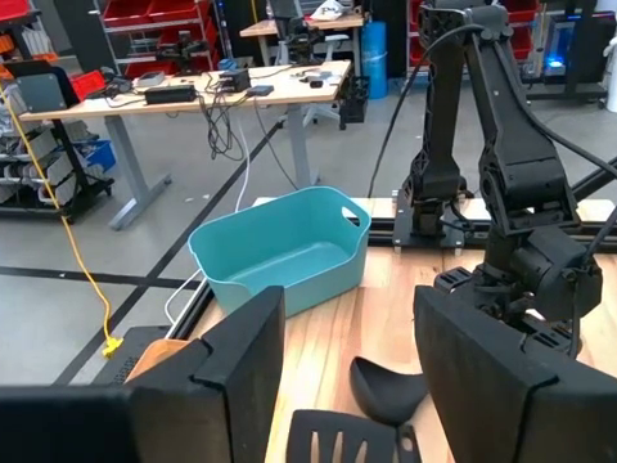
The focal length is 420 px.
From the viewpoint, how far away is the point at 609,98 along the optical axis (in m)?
3.462

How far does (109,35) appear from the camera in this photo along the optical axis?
16.968 feet

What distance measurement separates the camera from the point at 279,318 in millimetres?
95

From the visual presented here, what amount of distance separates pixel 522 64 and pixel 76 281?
14.449ft

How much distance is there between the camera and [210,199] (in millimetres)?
2984

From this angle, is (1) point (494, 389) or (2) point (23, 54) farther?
(2) point (23, 54)

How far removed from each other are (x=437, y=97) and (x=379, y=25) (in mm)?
3826

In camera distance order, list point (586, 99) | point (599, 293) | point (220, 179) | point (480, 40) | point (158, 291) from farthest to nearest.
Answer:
1. point (586, 99)
2. point (220, 179)
3. point (158, 291)
4. point (480, 40)
5. point (599, 293)

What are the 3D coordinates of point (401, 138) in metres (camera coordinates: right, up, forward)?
(0.784, 0.782, 3.492)

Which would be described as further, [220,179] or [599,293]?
[220,179]

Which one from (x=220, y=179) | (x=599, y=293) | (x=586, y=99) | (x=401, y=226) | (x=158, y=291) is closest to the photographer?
(x=599, y=293)

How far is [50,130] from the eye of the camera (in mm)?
2751

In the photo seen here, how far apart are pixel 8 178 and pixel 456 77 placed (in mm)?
3194

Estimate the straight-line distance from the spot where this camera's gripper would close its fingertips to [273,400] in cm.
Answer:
3.1

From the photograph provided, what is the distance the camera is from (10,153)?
269.2 cm

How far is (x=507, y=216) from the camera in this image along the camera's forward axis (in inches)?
16.59

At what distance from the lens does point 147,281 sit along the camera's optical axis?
2.259 metres

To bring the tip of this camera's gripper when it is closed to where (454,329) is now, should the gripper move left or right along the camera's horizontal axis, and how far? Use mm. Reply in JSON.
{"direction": "right", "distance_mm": 17}

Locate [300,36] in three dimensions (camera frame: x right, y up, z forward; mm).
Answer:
(-49, 1163, 2489)

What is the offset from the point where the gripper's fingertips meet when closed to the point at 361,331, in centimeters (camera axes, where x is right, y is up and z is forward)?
(7.0, -13.1, 51.8)

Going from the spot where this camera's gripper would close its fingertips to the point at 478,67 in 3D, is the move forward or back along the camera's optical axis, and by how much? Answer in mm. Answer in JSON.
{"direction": "forward", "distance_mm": 349}

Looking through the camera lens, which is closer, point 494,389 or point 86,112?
point 494,389

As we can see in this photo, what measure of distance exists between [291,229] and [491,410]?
2.357 ft

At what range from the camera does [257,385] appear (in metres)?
0.077

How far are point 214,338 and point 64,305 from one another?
2456mm

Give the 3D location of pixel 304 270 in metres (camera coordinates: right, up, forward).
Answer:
(-0.008, -0.071, 0.758)

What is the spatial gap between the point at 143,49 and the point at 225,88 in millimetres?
3709
